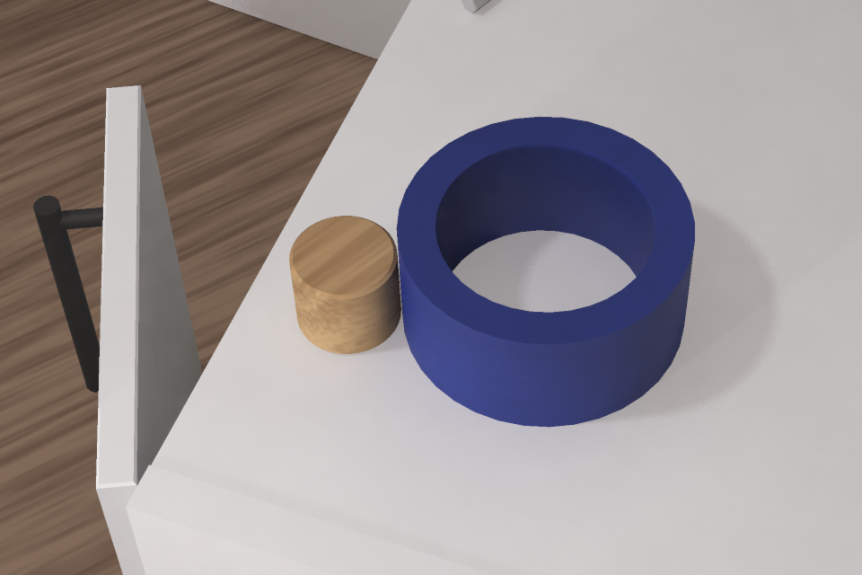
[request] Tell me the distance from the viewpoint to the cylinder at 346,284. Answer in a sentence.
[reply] That's 653 millimeters.
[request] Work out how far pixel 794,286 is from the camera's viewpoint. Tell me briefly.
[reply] 690 millimeters, roughly.
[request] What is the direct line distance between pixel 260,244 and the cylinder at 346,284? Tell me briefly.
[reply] Around 322 millimeters, point to point.
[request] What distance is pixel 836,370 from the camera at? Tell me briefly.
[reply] Around 666 millimeters.
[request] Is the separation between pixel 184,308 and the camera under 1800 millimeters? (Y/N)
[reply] Y.
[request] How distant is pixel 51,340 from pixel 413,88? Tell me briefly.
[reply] Estimated: 274 millimeters.
